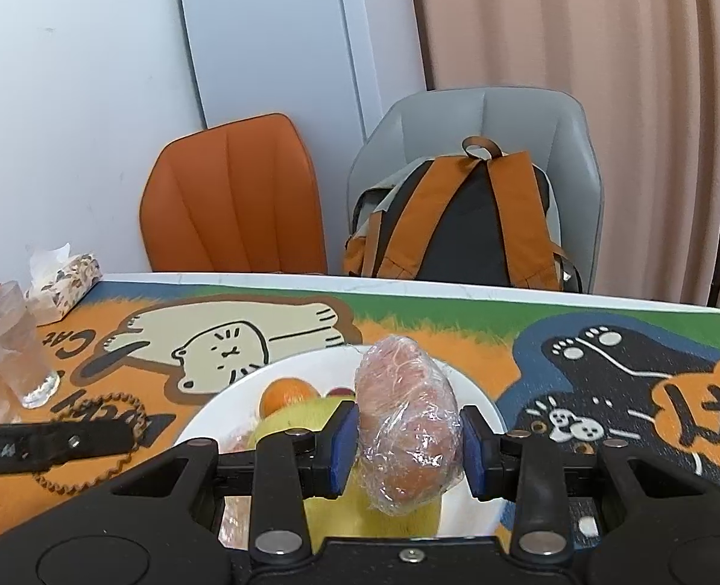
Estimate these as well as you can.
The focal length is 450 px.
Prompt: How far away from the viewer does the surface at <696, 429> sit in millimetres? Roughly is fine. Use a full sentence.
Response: The distance between the camera and the surface at <696, 429> comes out to 224 millimetres.

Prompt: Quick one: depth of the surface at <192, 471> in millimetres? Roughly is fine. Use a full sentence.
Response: From where the picture was taken, the surface at <192, 471> is about 79 millimetres away.

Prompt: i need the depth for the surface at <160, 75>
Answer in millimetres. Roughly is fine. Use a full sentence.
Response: The z-distance from the camera to the surface at <160, 75> is 1038 millimetres.

